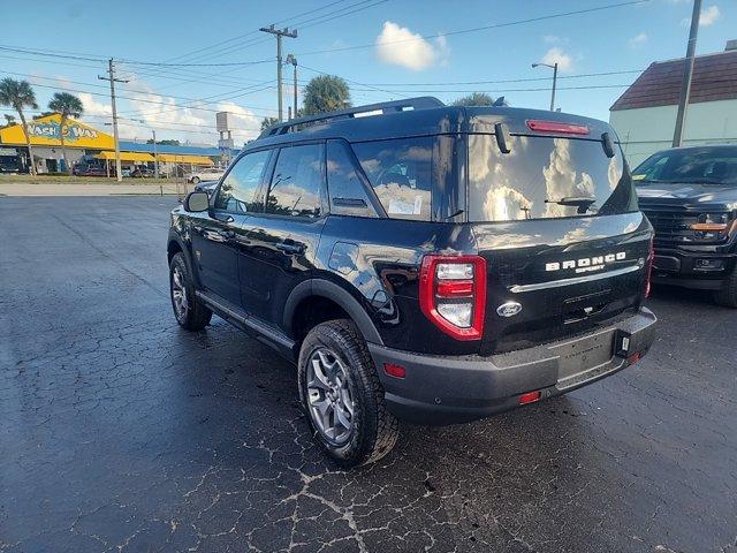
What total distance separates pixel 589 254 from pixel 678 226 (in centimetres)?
381

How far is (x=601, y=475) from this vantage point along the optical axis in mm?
2721

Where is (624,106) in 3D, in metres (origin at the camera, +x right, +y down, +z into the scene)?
(15.41, -10.22, 29.41)

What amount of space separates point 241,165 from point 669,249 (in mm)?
4784

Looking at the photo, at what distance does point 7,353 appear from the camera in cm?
445

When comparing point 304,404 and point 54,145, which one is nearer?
point 304,404

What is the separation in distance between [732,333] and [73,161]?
2825 inches

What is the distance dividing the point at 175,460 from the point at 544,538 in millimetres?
2022

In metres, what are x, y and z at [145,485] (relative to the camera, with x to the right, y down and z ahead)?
(-1.19, 1.12, 2.61)

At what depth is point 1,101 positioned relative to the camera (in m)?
50.9

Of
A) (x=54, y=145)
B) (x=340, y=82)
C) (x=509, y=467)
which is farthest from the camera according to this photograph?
(x=54, y=145)

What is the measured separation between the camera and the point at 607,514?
2408mm

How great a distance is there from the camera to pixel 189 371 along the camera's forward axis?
4078 mm

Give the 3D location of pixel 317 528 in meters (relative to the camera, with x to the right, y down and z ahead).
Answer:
(-0.24, 1.19, 2.32)

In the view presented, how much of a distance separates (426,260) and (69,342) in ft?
13.5

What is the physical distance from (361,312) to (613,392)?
2.36 meters

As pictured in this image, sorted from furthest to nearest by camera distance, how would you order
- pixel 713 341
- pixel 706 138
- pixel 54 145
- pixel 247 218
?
pixel 54 145 → pixel 706 138 → pixel 713 341 → pixel 247 218

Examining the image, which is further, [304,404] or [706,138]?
[706,138]

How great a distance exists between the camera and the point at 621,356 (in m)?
2.79

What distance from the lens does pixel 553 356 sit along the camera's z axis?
2420 mm

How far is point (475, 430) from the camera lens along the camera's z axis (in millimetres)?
3189

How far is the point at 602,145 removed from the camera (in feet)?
9.61

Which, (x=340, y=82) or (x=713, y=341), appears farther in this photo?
(x=340, y=82)
